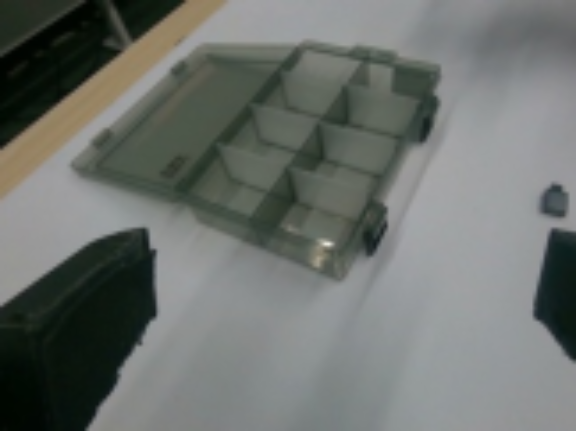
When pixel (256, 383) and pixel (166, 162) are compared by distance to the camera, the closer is pixel (256, 383).
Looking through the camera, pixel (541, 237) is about ten inches away.
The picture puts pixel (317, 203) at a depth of eleven inches.
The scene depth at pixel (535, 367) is eight inches.
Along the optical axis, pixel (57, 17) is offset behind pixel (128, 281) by fifty-eight inches.
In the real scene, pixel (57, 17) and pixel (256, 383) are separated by seventy-one inches, point to point.
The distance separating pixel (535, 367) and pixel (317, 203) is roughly seven inches.
